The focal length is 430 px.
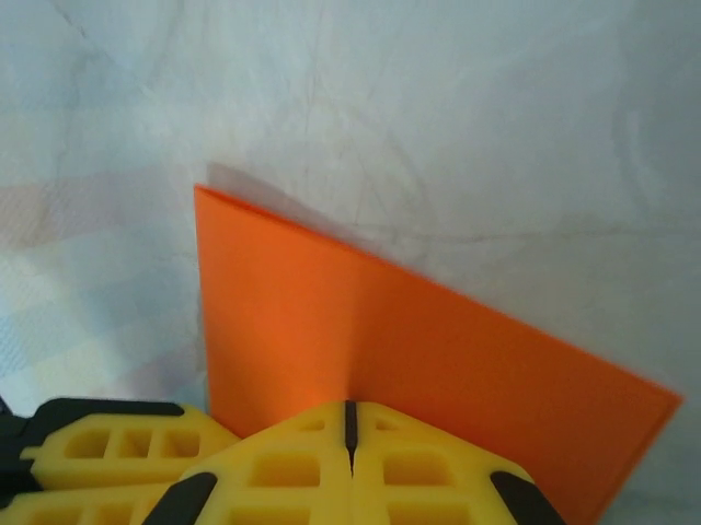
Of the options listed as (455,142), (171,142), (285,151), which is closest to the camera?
(455,142)

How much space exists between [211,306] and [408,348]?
0.058 m

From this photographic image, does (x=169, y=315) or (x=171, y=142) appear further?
(x=169, y=315)

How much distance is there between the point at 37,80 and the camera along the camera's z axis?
140mm

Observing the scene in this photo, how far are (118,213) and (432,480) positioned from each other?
0.118 meters

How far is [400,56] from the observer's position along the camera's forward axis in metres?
0.063

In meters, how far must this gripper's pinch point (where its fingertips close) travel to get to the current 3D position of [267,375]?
0.026

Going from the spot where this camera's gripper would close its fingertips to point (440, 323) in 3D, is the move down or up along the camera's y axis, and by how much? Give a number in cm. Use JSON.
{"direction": "up", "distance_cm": 2.5}

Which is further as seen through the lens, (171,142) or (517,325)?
(171,142)

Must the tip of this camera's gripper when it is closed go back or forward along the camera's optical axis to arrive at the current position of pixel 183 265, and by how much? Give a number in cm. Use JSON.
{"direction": "forward", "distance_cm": 2.7}

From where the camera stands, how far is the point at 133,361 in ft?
0.546

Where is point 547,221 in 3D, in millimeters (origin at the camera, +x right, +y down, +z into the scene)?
(27, -6, 57)

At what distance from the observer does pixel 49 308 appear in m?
0.214

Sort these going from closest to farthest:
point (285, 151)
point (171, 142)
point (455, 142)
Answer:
point (455, 142)
point (285, 151)
point (171, 142)

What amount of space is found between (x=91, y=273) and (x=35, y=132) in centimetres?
5.5

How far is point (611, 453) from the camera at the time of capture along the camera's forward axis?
62mm

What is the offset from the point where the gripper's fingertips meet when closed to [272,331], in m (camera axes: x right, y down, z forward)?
(-0.018, -0.019, 0.006)

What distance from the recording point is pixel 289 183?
0.085m

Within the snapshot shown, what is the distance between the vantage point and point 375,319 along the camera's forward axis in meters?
0.080

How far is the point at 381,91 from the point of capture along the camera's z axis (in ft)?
0.218

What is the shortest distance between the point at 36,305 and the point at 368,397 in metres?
0.220

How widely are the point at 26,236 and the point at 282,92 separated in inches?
7.31

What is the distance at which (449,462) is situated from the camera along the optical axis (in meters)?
0.066

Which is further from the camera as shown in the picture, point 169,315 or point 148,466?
point 169,315

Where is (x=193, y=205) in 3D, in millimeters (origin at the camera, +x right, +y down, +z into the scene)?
(-38, -15, 107)

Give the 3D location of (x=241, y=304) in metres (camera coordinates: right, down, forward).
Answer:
(-0.025, 0.010, 0.103)

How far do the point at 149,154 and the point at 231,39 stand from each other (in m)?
0.045
